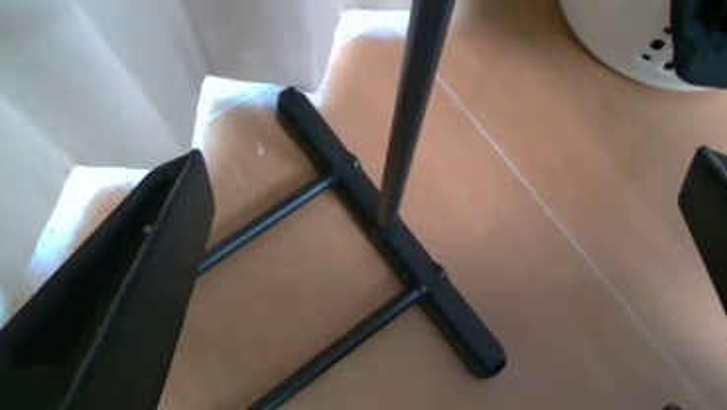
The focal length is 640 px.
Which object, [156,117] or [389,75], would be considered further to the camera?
[389,75]

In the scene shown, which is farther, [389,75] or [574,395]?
[389,75]

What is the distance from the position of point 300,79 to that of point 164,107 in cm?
17.0

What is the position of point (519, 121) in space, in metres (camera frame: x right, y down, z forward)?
(0.196, -0.107, 0.807)

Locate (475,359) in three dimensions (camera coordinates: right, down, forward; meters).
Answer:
(0.120, 0.165, 0.688)

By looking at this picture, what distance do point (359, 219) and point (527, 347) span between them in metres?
0.238

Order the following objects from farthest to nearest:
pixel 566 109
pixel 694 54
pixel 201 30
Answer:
pixel 566 109, pixel 201 30, pixel 694 54

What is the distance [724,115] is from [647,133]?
115 millimetres

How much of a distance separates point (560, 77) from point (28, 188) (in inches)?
24.83

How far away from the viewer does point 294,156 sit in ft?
2.557

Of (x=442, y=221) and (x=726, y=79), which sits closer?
(x=726, y=79)

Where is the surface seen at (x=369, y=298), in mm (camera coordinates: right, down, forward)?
(7, 104, 725)

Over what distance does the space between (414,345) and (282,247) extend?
0.185 m

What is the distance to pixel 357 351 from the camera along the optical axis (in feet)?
2.322

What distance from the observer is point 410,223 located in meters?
0.758

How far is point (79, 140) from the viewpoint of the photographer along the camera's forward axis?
658 millimetres

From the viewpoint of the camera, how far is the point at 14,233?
0.659m

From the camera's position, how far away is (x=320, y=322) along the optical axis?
0.717 meters

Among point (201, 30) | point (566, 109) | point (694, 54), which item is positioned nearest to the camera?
point (694, 54)

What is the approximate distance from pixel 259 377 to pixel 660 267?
18.95 inches

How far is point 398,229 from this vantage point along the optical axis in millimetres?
725

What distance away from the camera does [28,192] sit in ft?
2.154

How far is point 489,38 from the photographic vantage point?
0.846 metres
